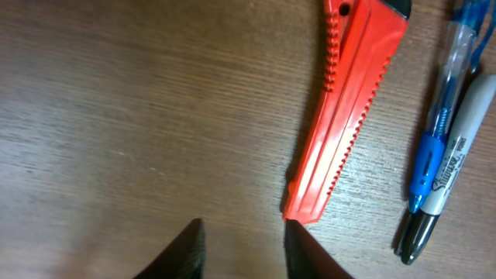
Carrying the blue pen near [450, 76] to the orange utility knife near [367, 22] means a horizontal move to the left in the frame.
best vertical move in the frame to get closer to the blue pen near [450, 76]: up
